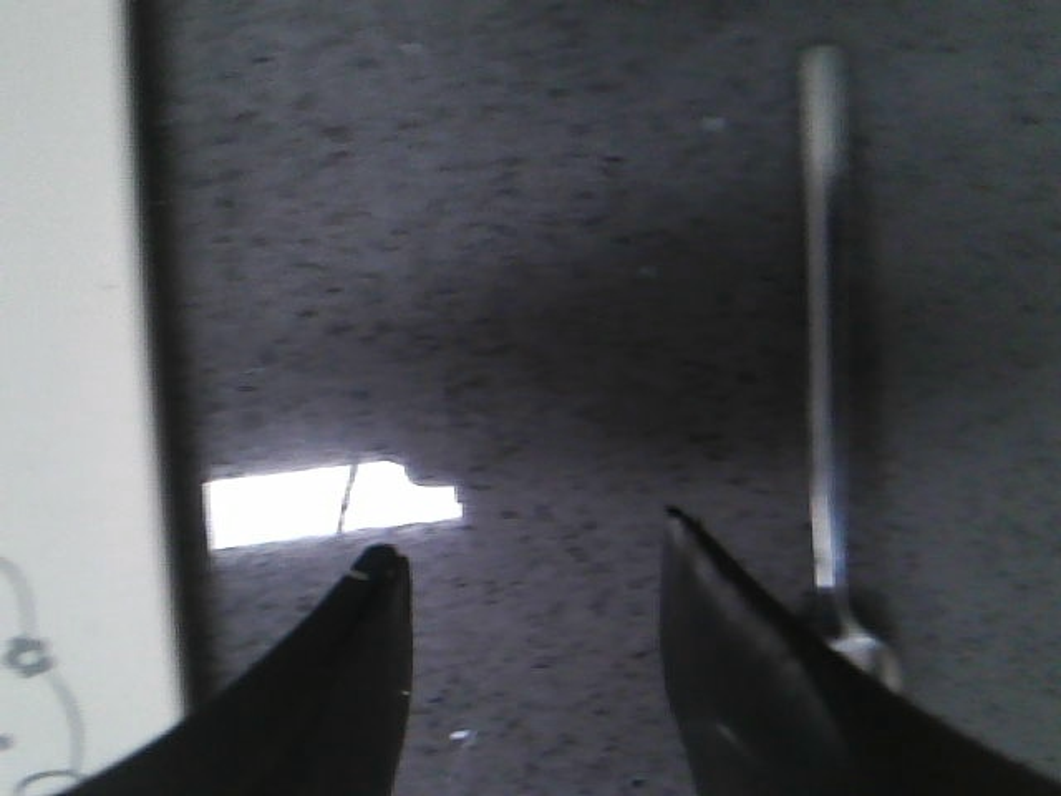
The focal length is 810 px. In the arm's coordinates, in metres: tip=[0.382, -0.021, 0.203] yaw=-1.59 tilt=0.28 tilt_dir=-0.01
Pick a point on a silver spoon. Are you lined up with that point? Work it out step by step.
Silver spoon: at (828, 400)
Going straight down, the gripper lands at: (543, 475)
Gap right in the image ≈ 0.072 m
Gap up in the image ≈ 0.017 m
Image right, in the arm's axes = (cos(yaw), sin(yaw)) = (cos(-1.59), sin(-1.59)) = (-0.019, -1.000)
Image up, in the arm's axes = (-sin(yaw), cos(yaw)) = (1.000, -0.019)
Move = gap right · image right + gap up · image up = 0.072 · (-0.019, -1.000) + 0.017 · (1.000, -0.019) = (0.016, -0.072) m
Target = tip + move = (0.382, -0.021) + (0.016, -0.072) = (0.398, -0.093) m
Distance to move = √(0.016² + (-0.072)²) = 0.074 m
Lined up (within 0.02 m)? 0.074 ≥ 0.02, so no
